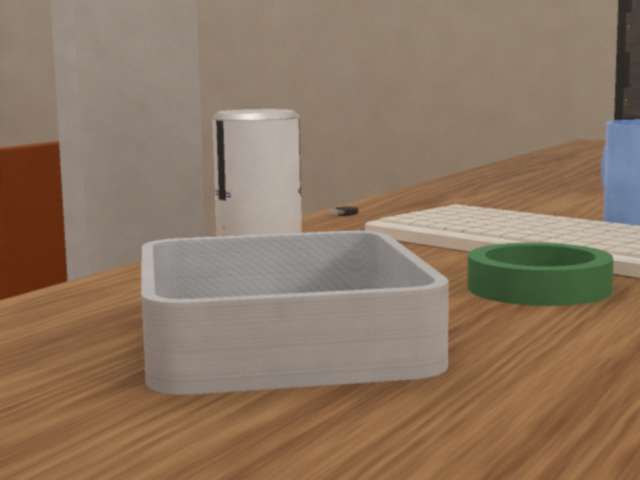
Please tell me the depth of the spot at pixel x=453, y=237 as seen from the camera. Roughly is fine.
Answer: 869 millimeters.
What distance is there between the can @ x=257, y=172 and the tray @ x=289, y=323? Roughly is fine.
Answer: 267 millimeters.
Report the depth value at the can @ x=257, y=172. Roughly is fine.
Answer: 768 millimeters.
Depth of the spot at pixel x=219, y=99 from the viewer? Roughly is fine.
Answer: 4263 millimeters.
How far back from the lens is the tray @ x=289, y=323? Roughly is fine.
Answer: 520 millimeters.
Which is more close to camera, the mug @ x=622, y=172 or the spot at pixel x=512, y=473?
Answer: The spot at pixel x=512, y=473.
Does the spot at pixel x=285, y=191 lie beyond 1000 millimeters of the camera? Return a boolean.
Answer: False
